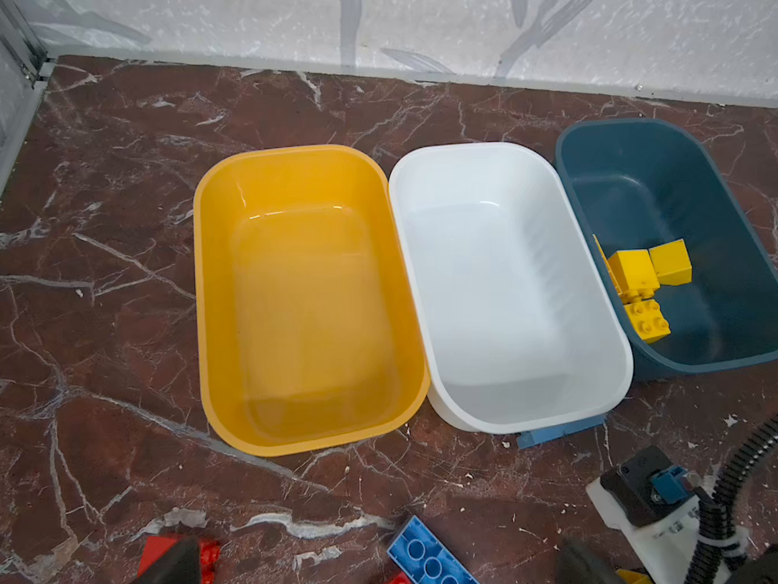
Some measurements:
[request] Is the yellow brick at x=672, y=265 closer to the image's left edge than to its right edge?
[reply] No
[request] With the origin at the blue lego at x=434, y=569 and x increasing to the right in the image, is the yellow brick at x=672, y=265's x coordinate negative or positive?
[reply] Positive
